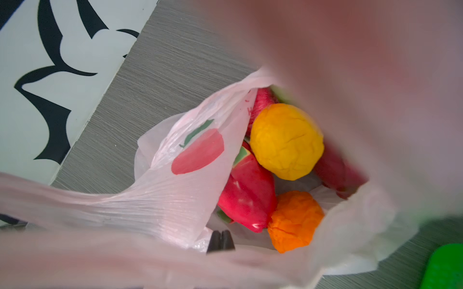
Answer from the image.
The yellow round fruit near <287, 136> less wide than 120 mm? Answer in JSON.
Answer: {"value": true}
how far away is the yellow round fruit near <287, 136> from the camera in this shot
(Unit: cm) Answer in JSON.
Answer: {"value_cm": 14.0}
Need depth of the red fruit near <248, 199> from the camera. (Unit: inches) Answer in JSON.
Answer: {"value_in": 6.3}
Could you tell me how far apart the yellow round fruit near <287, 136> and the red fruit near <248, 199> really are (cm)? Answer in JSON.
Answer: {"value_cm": 6.8}
